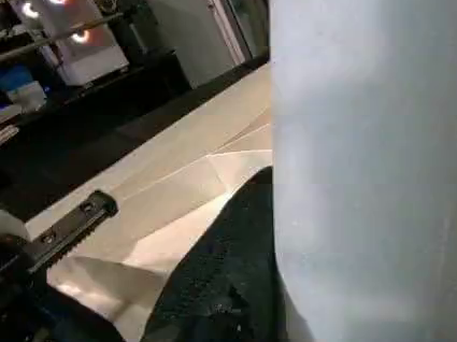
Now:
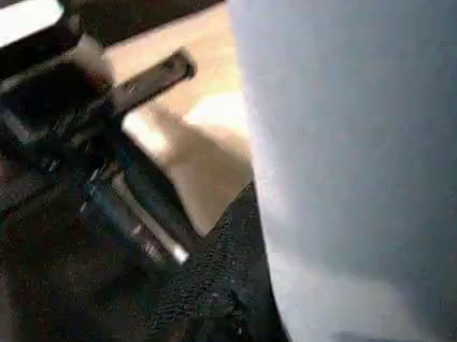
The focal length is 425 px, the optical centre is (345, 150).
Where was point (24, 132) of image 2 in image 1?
out of view
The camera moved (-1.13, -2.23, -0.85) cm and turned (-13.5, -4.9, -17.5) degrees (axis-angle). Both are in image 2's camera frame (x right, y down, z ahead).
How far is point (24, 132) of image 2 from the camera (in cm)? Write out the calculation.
Same point in image 1: out of view, so can't triangulate
Estimated depth ≈ 17.9 cm
